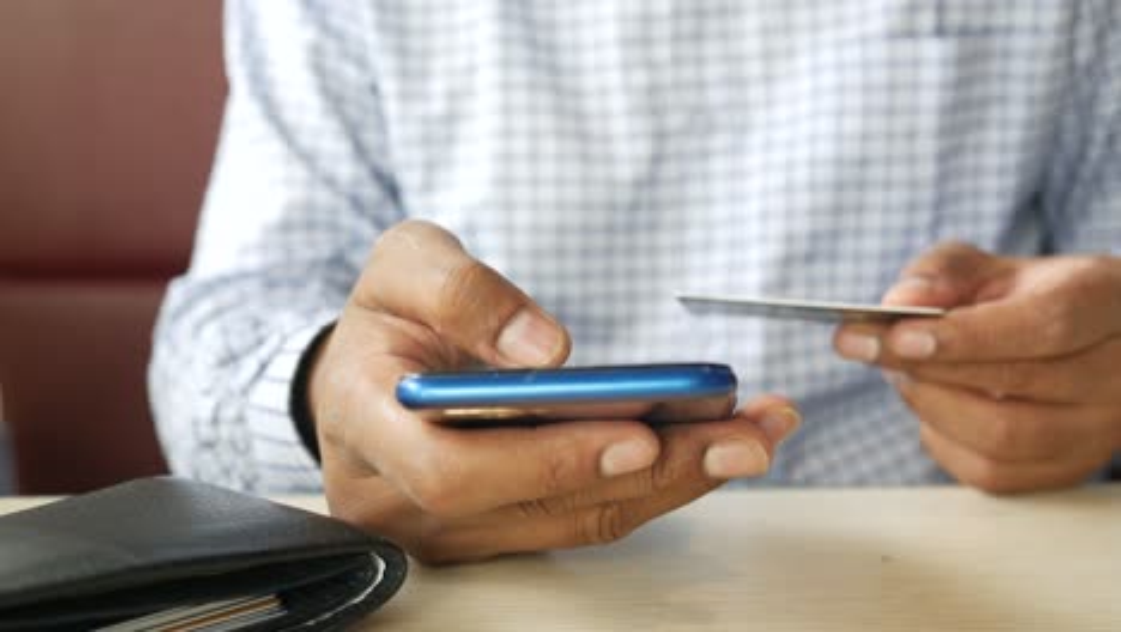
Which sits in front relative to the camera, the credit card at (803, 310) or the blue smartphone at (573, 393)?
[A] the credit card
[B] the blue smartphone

[B]

